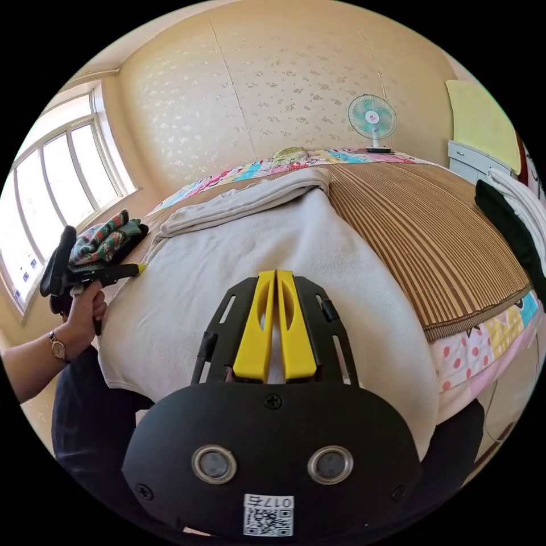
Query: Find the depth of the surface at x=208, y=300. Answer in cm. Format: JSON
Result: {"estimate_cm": 20.3}
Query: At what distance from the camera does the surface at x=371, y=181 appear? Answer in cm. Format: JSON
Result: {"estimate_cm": 45.5}
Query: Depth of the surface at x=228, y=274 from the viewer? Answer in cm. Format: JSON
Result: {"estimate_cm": 23.3}
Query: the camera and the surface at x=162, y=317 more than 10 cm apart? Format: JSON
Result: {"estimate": true}
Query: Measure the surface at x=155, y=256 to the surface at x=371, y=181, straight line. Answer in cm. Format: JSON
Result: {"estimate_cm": 75.9}
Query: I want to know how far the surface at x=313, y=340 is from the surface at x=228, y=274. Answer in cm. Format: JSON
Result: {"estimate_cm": 18.7}
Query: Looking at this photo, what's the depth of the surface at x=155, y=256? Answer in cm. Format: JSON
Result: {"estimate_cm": 38.1}
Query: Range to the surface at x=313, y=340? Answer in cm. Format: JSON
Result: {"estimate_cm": 7.0}
